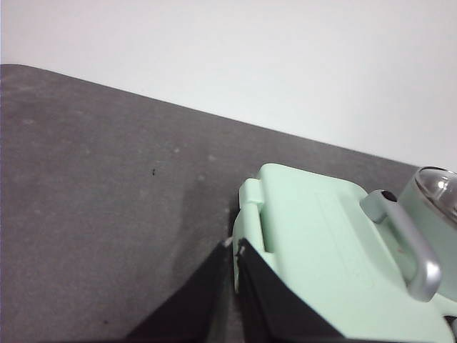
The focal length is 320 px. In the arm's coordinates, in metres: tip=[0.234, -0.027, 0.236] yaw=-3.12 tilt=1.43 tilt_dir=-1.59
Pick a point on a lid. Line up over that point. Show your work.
Lid: at (437, 182)
Going straight down, the gripper lands: below the picture
Error right in the picture ≈ 0.306 m
Error up in the picture ≈ 0.290 m
Picture right, in the arm's axes = (cos(yaw), sin(yaw)) = (cos(-3.12), sin(-3.12)) = (-1.000, -0.022)
Picture up, in the arm's axes = (-sin(yaw), cos(yaw)) = (0.022, -1.000)
Move = error right · picture right + error up · picture up = 0.306 · (-1.000, -0.022) + 0.290 · (0.022, -1.000) = (-0.300, -0.297) m
New position = tip + move = (0.234, -0.027) + (-0.300, -0.297) = (-0.066, -0.324) m
Distance to move = √((-0.300)² + (-0.297)²) = 0.422 m
Already lined up (within 0.02 m)? 0.422 ≥ 0.02, so no
